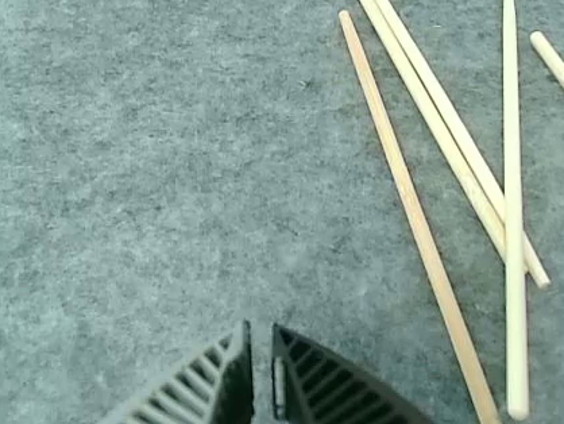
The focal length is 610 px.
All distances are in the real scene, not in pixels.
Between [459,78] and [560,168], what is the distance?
5.5 cm

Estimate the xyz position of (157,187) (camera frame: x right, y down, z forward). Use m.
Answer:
(-0.044, -0.009, 0.219)

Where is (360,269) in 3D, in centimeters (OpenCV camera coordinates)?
(2.6, 1.9, 19.9)

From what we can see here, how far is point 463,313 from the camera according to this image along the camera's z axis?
0.622 ft

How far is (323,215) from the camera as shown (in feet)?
0.692

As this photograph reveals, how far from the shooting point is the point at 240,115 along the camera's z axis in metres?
0.237

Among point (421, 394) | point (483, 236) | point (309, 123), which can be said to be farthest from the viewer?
point (309, 123)

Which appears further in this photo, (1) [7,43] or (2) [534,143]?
(1) [7,43]

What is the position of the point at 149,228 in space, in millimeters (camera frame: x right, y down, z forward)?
(-45, 6, 210)

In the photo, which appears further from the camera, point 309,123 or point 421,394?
point 309,123

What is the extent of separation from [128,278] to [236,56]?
0.107 m

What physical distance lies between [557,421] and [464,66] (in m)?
0.144

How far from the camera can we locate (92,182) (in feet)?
0.723

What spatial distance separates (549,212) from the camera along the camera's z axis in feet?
0.688

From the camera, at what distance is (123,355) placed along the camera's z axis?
0.185 m

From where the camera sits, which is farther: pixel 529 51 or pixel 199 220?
pixel 529 51

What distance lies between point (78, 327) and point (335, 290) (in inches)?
3.15

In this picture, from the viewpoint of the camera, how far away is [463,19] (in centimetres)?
26.5

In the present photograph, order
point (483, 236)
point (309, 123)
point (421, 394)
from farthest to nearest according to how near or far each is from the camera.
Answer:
1. point (309, 123)
2. point (483, 236)
3. point (421, 394)

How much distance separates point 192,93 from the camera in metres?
0.243

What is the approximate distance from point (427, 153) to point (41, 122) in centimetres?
14.5

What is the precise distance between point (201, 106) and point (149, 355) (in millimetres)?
101

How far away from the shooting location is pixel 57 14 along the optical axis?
270 millimetres
